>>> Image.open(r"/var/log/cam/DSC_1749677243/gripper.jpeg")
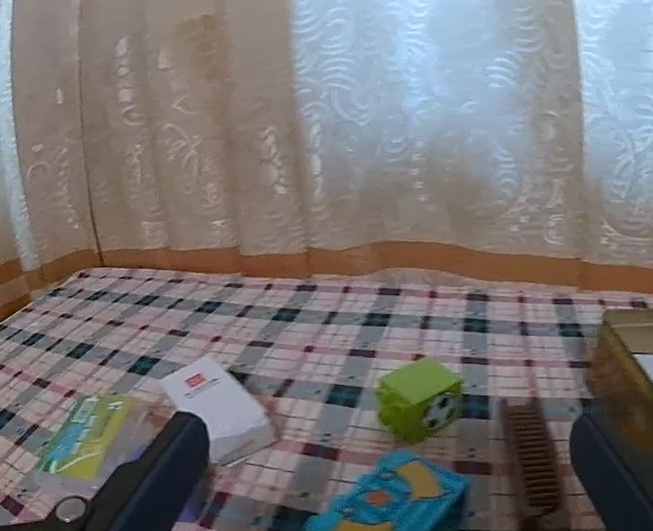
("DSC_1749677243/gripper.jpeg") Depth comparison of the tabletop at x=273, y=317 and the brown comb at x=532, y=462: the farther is the tabletop.
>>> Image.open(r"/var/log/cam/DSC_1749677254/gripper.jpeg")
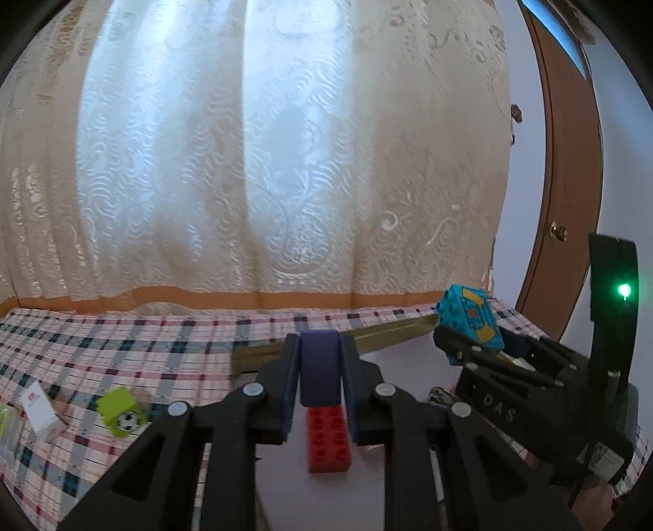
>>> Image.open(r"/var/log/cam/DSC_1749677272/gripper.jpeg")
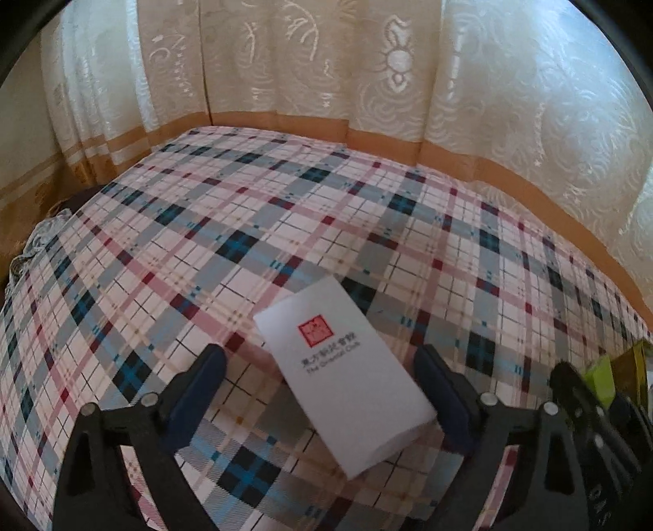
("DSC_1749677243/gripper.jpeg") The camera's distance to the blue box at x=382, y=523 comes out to 147 millimetres.
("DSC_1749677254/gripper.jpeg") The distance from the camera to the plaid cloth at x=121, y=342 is 263 millimetres.
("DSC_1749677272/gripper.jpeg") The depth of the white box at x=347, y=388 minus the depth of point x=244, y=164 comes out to -148 millimetres.
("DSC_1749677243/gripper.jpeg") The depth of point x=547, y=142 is 343 millimetres.
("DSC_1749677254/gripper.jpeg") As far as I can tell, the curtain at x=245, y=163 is 284 millimetres from the camera.
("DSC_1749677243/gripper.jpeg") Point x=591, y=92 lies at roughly 323 millimetres from the camera.
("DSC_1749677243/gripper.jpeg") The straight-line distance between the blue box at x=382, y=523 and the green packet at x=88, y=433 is 172 millimetres.
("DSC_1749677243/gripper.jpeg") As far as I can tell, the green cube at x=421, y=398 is 222 millimetres from the camera.
